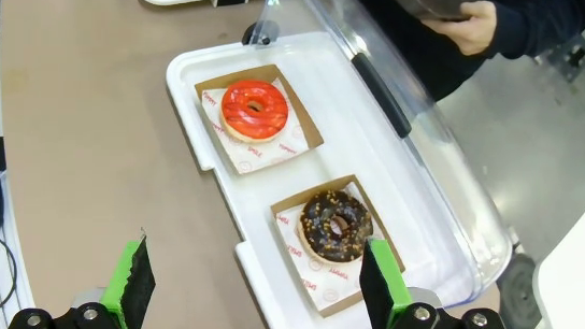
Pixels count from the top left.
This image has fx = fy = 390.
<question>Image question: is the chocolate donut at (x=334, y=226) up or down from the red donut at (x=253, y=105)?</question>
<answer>Down</answer>
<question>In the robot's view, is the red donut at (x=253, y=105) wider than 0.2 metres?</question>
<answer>No</answer>
